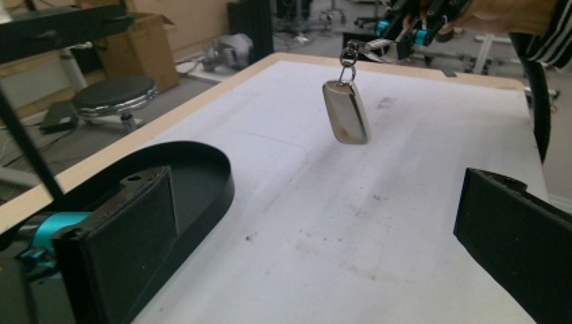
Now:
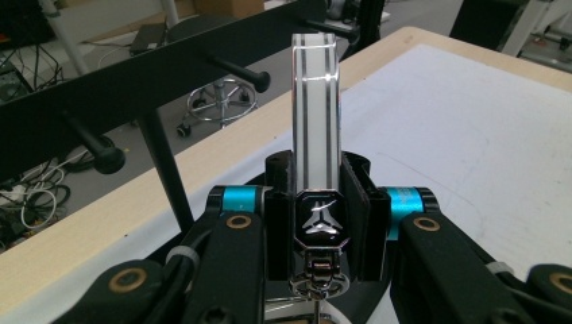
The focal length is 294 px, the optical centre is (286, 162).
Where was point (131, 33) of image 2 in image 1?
[42, 112]
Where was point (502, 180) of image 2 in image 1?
[326, 129]
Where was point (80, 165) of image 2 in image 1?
out of view
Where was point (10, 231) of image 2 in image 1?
out of view
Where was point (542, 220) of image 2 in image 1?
[349, 146]
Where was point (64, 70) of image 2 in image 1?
out of view
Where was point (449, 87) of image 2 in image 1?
[297, 83]
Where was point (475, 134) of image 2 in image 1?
[311, 107]
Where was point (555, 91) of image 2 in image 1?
[371, 73]
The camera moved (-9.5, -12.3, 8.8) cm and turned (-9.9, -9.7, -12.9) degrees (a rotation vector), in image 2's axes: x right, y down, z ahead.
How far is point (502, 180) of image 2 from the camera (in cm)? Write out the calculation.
Same point in image 1: (326, 129)
Lens distortion: small
Corrected for the turn = (326, 129) rotated by (9.9, 9.7, 12.9) degrees = (393, 90)
Disparity in x = 393 - 502 = -109 px
Pixels from centre = 393 - 286 = 107 px
Depth = (focal length · move right - pixels from centre · move ahead) / disparity = (294 · (-9.5) - 107 · 8.8) / (-109) = (-2793 - 941.6) / (-109) = -3734.6 / (-109) = 34.3 cm
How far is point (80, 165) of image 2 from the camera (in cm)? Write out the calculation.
Same point in image 1: out of view, so can't triangulate
Depth by eye ≈ 139.5 cm
